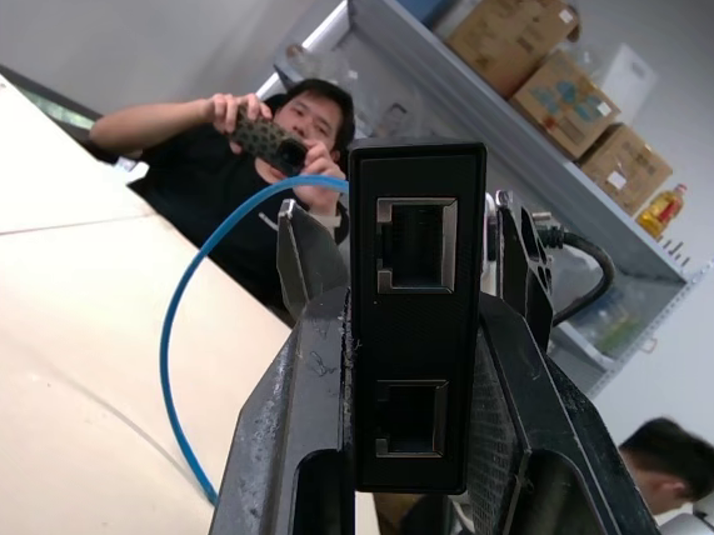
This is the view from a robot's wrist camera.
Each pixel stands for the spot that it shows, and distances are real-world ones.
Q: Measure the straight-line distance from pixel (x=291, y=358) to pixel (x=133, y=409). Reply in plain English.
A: Around 28.2 cm.
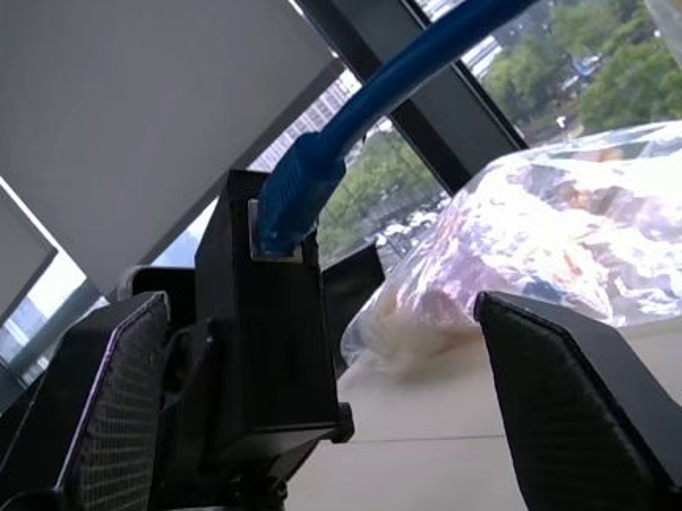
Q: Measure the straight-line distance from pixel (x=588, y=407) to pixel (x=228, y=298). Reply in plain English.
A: Around 7.4 cm.
